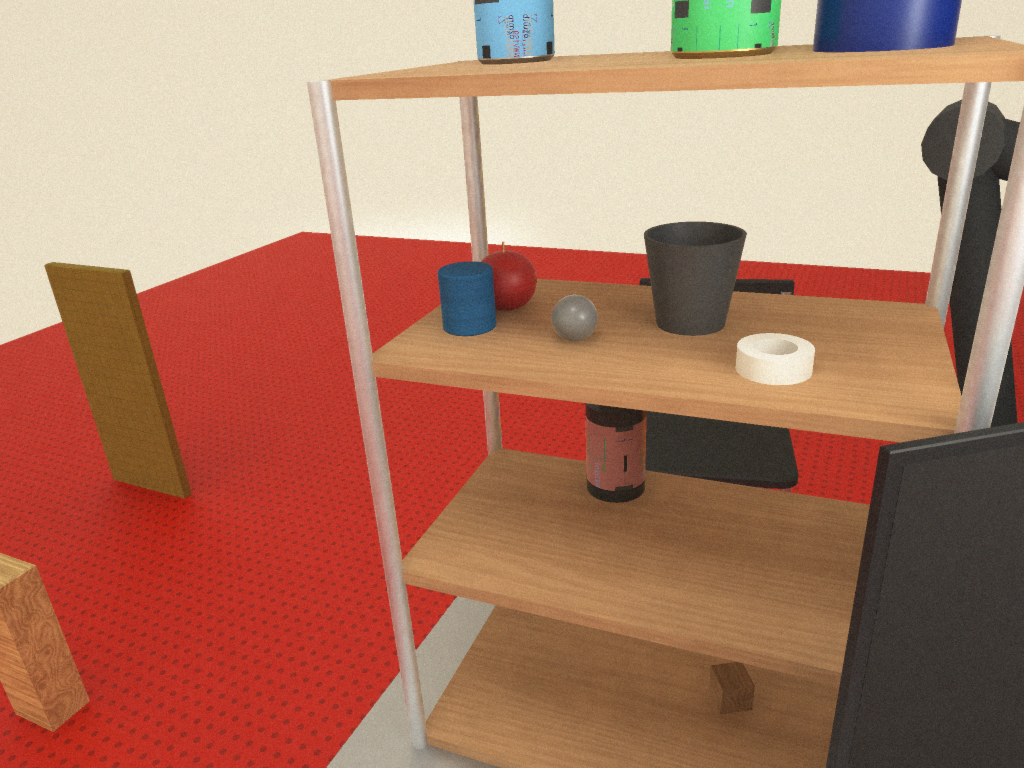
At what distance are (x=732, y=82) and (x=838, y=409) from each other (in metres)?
0.226

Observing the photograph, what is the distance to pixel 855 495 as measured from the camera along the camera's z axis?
2.625 meters

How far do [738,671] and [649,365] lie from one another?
428 mm

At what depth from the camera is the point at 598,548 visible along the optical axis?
75.1 centimetres

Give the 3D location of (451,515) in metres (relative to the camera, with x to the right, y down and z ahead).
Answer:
(-0.065, 0.141, 0.817)

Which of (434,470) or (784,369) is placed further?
(434,470)

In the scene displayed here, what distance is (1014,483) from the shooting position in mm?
406

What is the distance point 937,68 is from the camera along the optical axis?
411 millimetres

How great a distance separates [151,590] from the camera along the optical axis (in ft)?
7.800

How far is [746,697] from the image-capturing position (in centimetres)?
82.5

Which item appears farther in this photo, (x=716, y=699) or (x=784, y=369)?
(x=716, y=699)

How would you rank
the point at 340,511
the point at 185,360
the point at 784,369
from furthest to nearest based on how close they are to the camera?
the point at 185,360 > the point at 340,511 > the point at 784,369

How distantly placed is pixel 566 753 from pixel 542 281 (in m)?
0.496

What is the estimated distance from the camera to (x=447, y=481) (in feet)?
9.370

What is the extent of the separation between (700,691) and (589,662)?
0.130 metres

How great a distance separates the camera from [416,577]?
0.731 metres

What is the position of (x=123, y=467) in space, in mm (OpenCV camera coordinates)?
(-1492, 321, 2934)
